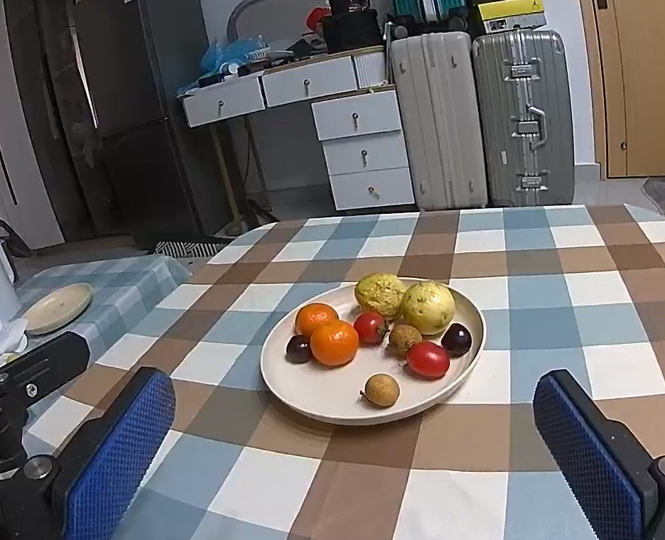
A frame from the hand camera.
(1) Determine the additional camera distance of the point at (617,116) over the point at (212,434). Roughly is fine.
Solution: approximately 1.4m
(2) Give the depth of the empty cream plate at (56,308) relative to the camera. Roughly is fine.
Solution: approximately 0.8m
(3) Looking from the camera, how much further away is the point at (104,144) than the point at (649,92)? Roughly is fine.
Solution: approximately 0.5m
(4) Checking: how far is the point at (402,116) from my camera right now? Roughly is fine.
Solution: approximately 1.6m
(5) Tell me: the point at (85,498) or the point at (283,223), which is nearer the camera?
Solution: the point at (85,498)
